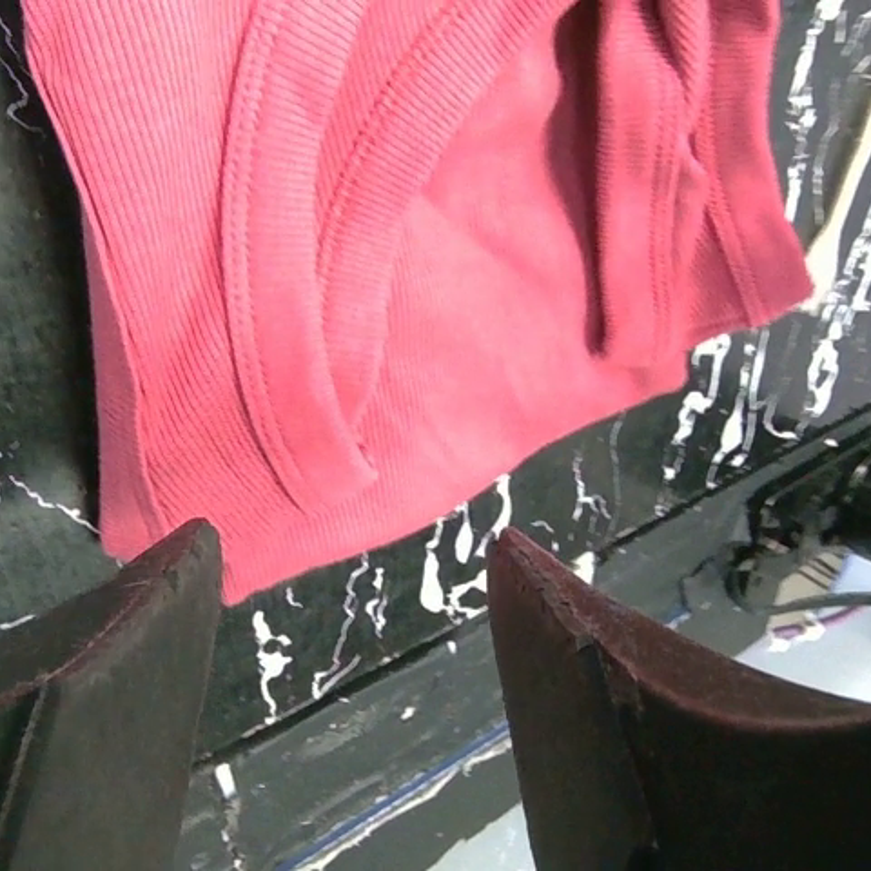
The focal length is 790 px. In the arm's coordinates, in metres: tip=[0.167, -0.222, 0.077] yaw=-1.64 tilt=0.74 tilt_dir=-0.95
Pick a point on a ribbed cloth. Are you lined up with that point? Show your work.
Ribbed cloth: pixel (534, 264)
Where the gripper would land, going straight down: (255, 462)
Error right in the image ≈ 0.087 m
Error up in the image ≈ 0.034 m
Image right, in the arm's axes = (cos(yaw), sin(yaw)) = (cos(-1.64), sin(-1.64)) = (-0.069, -0.998)
Image up, in the arm's axes = (-sin(yaw), cos(yaw)) = (0.998, -0.069)
Move = error right × image right + error up × image up = 0.087 × (-0.069, -0.998) + 0.034 × (0.998, -0.069) = (0.028, -0.089) m
New position = tip + move = (0.167, -0.222) + (0.028, -0.089) = (0.195, -0.311) m
Distance to move = √(0.028² + (-0.089)²) = 0.093 m
Lined up (within 0.02 m)? 0.093 ≥ 0.02, so no
